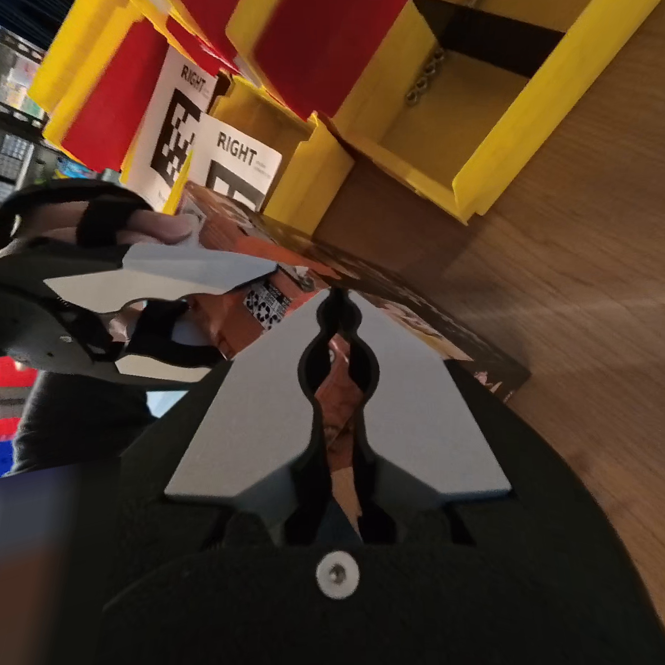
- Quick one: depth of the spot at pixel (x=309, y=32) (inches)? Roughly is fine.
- ~12 in
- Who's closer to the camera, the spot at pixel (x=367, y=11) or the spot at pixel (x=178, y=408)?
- The spot at pixel (x=178, y=408)
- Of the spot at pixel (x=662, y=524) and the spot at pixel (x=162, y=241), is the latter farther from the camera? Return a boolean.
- False
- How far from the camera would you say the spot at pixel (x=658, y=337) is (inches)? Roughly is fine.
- ~11 in
